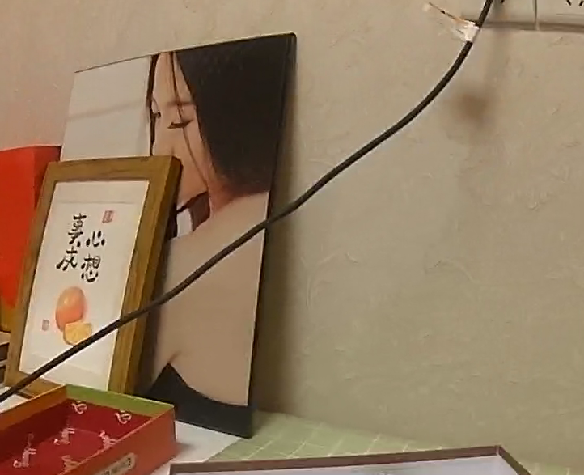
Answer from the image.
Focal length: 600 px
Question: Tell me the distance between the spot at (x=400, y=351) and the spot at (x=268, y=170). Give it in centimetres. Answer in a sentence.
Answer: A string stretched from the spot at (x=400, y=351) to the spot at (x=268, y=170) would measure 26.6cm.

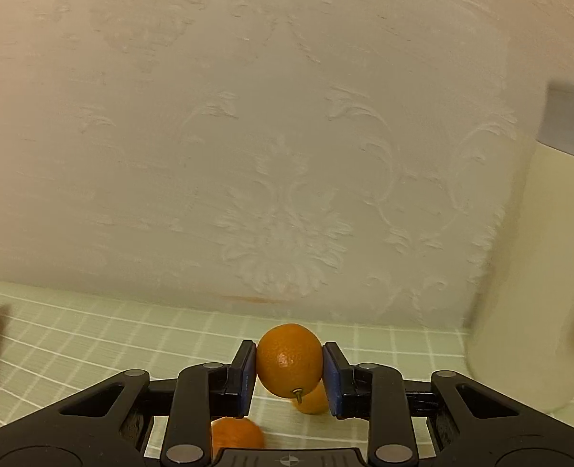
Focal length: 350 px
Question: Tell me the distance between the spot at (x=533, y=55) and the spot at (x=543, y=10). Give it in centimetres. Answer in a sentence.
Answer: A string stretched from the spot at (x=533, y=55) to the spot at (x=543, y=10) would measure 5.3cm.

